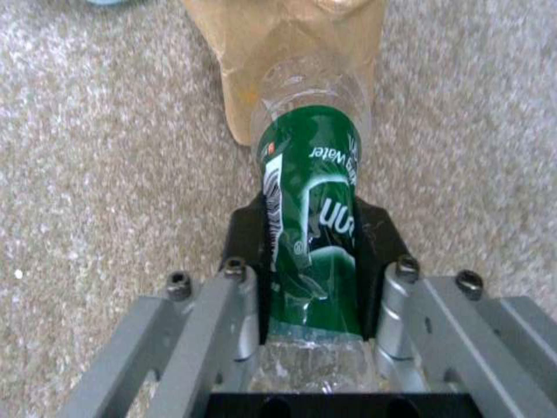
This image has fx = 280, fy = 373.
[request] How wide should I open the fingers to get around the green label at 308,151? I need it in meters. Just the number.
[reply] 0.03
